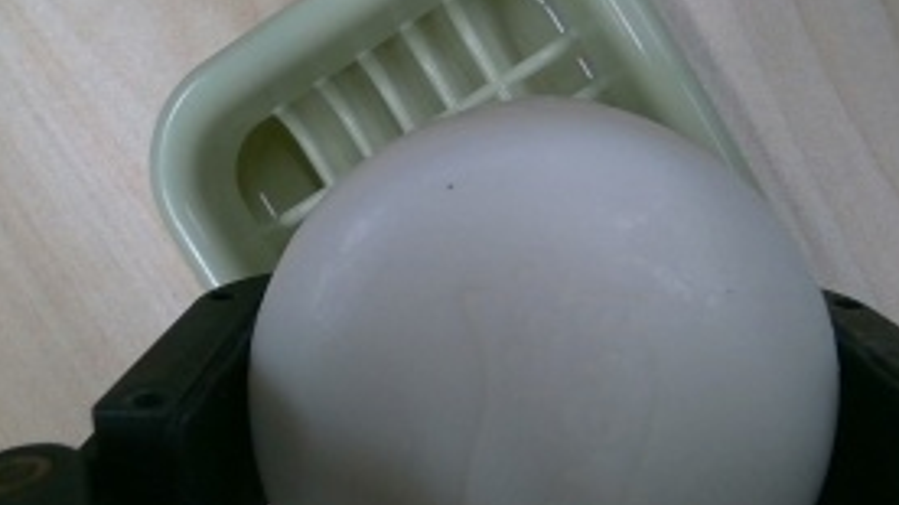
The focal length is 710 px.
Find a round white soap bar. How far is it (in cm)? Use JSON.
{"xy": [545, 356], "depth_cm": 6.8}
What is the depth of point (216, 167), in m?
0.121
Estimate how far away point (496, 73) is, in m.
0.133
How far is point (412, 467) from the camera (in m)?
0.071
